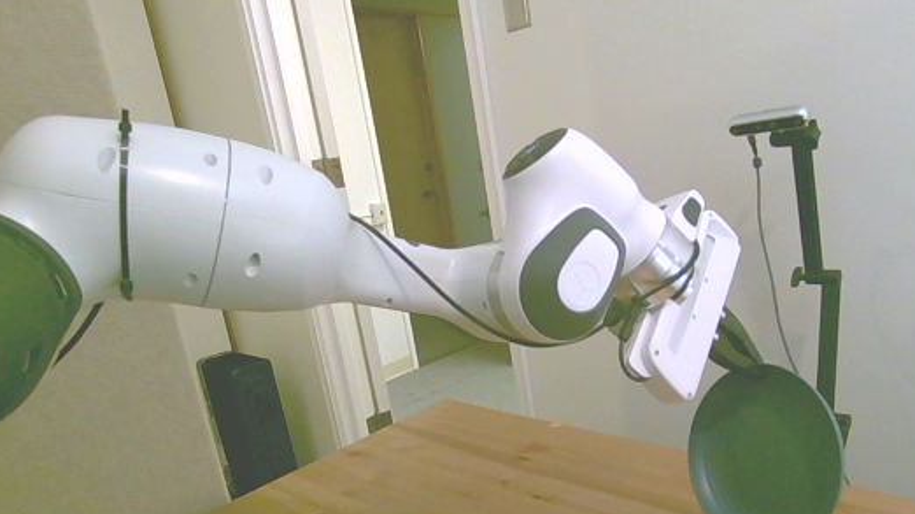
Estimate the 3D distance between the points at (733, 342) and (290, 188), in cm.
44.7
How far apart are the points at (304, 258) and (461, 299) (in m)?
0.20
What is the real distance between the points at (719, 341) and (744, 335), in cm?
4.1
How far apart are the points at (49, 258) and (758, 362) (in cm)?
59.8
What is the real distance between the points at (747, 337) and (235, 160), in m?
0.50
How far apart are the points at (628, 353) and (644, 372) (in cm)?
2.5
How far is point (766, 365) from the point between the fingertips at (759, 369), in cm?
1.2
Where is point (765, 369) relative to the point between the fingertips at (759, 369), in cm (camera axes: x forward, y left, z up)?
-1.3, -0.1, 0.1
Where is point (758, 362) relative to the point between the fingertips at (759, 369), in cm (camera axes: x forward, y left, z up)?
-1.9, 0.8, 0.8
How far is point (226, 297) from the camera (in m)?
0.43
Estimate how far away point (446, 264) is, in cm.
62.2
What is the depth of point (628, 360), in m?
0.61
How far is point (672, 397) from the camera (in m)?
0.64
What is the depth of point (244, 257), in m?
0.41
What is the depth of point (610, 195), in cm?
57.2
